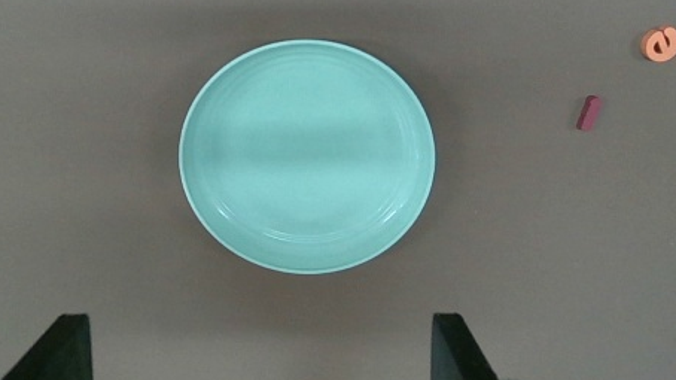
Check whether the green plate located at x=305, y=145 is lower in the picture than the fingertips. No.
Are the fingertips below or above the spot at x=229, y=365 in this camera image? Above.
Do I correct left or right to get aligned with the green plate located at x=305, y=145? Right.
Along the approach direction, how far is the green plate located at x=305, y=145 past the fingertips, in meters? 0.299 meters.
